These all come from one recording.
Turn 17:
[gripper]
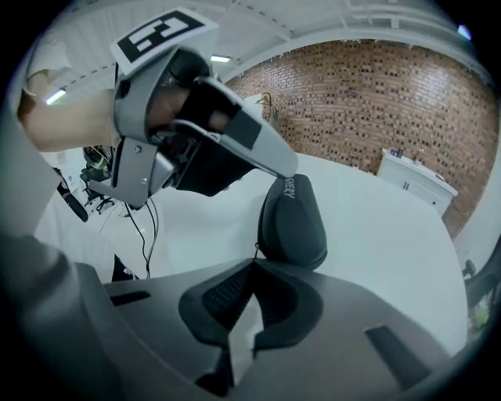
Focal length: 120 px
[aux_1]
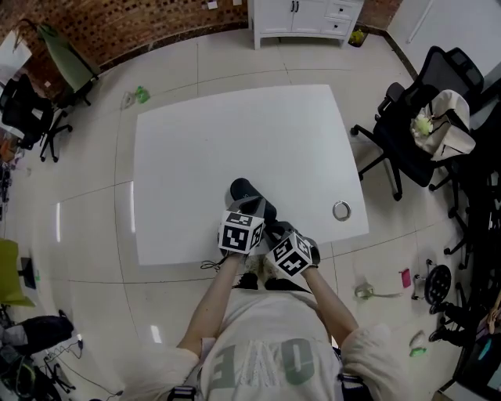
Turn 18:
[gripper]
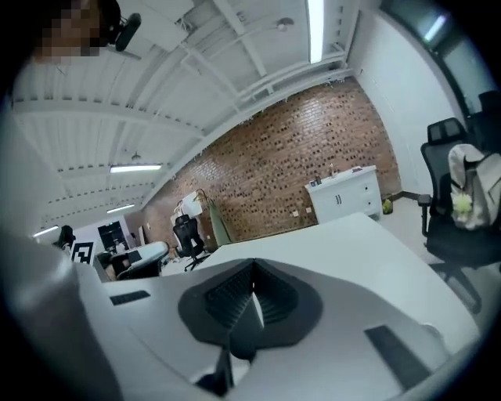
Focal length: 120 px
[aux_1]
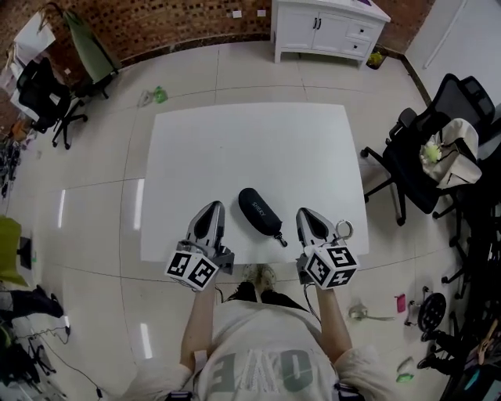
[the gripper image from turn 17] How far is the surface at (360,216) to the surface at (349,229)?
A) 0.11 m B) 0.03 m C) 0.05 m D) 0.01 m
C)
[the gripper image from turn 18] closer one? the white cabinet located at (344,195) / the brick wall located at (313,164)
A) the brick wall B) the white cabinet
B)
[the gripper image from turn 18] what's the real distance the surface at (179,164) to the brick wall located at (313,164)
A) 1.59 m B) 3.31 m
B)
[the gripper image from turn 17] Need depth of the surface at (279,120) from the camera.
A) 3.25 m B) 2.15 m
B)
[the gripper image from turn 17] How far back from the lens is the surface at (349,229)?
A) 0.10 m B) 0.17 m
B)
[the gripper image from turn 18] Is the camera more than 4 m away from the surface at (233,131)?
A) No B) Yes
A)
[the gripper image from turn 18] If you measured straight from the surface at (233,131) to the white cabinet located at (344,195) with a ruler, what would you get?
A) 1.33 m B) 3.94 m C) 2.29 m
C)
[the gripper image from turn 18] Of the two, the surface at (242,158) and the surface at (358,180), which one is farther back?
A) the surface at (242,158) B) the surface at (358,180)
A)
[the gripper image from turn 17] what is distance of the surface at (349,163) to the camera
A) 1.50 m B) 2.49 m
A)
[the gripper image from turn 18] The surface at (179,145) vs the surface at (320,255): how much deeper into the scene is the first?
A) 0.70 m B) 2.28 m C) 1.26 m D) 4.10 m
B)
